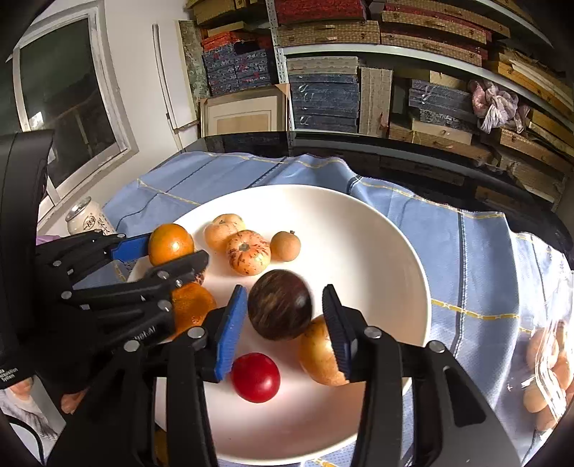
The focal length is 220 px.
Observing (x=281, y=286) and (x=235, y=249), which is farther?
(x=235, y=249)

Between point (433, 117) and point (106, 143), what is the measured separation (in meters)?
1.814

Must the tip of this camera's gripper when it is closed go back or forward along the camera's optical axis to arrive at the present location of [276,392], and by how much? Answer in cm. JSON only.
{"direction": "back", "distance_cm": 1.8}

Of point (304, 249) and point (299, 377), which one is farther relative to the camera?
point (304, 249)

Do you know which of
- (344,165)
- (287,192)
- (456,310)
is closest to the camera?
(456,310)

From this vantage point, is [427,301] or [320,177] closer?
[427,301]

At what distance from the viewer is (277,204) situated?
24.3cm

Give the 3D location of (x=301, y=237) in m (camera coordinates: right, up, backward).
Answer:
(0.019, -0.001, -0.224)

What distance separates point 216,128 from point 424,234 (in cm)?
142.2

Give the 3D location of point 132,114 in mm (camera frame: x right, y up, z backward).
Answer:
(-891, 721, -923)

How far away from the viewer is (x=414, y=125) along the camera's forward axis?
87.1cm

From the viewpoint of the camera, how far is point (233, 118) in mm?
1207

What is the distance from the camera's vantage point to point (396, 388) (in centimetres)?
4.6

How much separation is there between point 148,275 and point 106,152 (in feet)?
4.501

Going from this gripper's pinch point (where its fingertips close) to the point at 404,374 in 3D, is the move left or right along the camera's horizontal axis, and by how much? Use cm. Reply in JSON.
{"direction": "right", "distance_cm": 4.3}

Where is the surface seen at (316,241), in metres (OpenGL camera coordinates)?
(0.033, -0.005, -0.217)

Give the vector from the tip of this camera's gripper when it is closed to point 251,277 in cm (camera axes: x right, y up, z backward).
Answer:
(-3.0, -0.1, -6.6)

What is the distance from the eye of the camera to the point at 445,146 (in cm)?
83.9

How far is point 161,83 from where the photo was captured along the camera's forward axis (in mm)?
985

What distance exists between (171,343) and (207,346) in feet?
0.044

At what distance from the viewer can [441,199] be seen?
263 mm

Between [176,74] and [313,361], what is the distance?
1.627 meters

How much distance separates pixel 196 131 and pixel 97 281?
1.456 meters

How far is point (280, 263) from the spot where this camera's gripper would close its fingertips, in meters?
0.076

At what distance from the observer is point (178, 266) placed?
13.3cm

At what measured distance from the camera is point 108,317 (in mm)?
71

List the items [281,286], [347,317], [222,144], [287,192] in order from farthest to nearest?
[222,144], [287,192], [281,286], [347,317]
